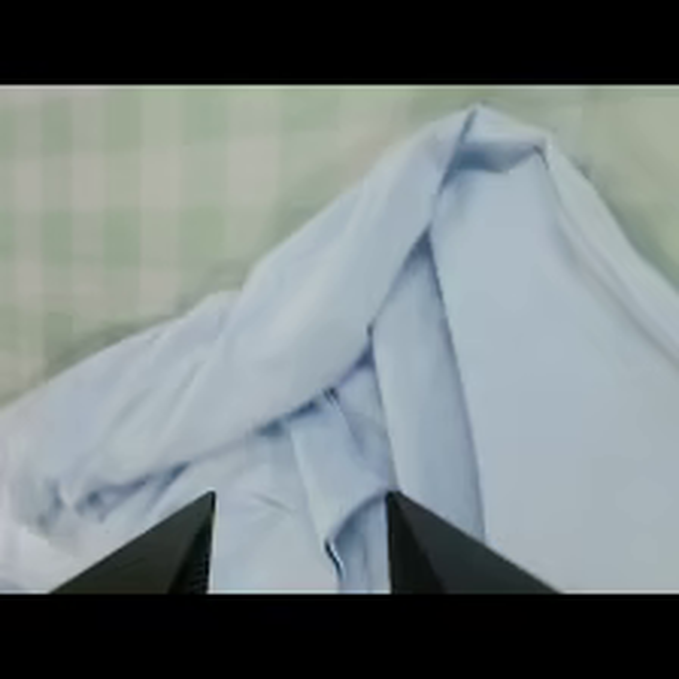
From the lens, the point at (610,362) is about 0.288 m away.
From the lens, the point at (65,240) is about 0.517 m away.
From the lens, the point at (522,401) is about 0.308 m away.
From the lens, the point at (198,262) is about 0.432 m away.
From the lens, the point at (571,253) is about 0.291 m away.
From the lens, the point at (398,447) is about 0.331 m away.
